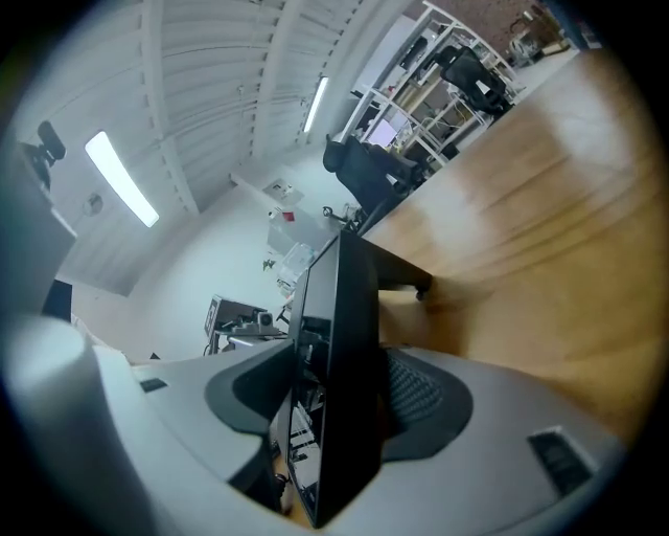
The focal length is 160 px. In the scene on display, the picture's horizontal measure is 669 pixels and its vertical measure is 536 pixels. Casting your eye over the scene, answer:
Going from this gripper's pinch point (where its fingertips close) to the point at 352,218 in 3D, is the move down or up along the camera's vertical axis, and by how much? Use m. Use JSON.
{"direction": "up", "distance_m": 0.840}

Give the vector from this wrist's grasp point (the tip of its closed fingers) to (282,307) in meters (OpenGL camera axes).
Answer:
(-0.749, -0.497, -2.110)

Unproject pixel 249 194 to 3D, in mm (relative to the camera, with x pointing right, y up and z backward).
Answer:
(-1556, 1379, -2525)

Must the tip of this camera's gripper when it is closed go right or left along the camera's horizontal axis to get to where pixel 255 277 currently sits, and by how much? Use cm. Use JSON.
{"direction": "left", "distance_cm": 116.3}

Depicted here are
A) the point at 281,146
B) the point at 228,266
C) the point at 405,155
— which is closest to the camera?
the point at 405,155

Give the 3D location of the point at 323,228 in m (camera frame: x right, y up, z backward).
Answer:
(-0.158, 0.588, -2.224)

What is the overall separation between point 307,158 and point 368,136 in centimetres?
150.9

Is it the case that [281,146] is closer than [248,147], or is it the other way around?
[248,147]

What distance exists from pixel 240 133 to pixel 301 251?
2301 mm

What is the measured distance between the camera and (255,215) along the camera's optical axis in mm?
2465

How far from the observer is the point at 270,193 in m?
2.462

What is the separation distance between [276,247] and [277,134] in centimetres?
246.1

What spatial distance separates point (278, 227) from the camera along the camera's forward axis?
192.0 centimetres

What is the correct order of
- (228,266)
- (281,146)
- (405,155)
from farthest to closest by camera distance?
(281,146) → (228,266) → (405,155)

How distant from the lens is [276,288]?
2.272 meters

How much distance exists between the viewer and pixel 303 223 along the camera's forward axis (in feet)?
6.856

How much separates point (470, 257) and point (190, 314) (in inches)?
105.40

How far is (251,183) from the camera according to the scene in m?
2.363

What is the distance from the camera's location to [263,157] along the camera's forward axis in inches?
103.72

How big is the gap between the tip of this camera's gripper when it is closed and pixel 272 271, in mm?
2404

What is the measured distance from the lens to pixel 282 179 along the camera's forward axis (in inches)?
104.78

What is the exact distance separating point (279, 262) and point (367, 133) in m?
2.877

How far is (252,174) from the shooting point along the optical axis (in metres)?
2.414

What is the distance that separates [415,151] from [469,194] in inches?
103.38

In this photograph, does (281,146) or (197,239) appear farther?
(281,146)

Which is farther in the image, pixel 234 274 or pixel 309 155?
pixel 309 155

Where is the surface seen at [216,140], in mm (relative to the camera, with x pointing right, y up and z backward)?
(-1651, 1810, -1537)
